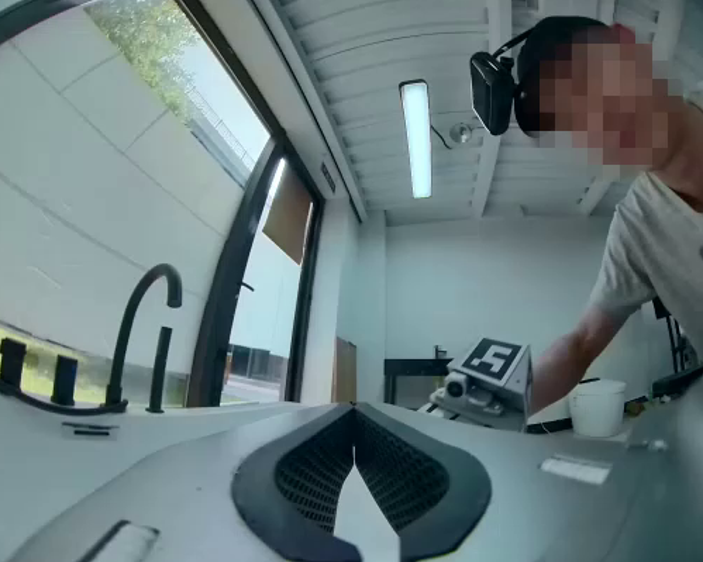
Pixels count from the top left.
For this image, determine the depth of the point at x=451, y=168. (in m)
around 2.2 m
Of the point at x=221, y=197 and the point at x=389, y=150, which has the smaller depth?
the point at x=221, y=197
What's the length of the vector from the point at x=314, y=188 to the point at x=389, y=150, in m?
around 0.9 m
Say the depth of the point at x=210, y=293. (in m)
around 1.0 m
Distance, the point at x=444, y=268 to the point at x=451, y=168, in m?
around 1.2 m
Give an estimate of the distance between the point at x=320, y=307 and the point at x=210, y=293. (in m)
around 0.9 m
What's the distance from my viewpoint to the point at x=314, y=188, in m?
around 2.2 m
